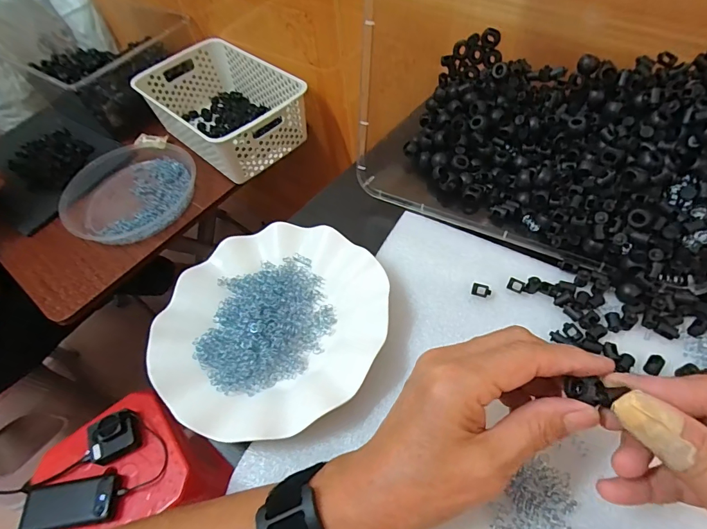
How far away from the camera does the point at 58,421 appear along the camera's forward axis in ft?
3.178

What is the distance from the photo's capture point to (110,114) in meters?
0.846

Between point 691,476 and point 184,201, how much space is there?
743 mm

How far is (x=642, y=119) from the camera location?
34.7cm

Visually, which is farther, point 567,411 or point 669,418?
point 567,411

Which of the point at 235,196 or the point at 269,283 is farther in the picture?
the point at 235,196

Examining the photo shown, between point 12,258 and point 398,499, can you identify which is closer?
point 398,499

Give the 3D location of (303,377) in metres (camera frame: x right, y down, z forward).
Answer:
(-0.037, 0.084, 0.308)

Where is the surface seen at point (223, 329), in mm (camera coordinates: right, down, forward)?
(-104, 52, 333)

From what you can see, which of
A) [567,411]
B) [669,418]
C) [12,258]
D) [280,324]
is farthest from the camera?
[12,258]

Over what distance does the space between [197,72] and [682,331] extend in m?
0.918

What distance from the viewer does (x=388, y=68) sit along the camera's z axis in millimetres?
622

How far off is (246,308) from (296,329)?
0.044 m

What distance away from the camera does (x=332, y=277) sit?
353 millimetres

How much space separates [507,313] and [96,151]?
0.890 meters

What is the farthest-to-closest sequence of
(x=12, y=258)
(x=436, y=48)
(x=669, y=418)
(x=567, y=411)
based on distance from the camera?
(x=12, y=258) → (x=436, y=48) → (x=567, y=411) → (x=669, y=418)

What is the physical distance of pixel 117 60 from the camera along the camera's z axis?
2.894 ft

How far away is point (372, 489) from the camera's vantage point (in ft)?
0.681

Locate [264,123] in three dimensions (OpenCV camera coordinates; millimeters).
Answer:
(-153, -242, 708)

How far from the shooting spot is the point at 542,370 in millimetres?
199

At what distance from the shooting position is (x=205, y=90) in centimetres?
89.2

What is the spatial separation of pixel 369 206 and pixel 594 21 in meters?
0.264

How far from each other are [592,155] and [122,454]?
0.859 m
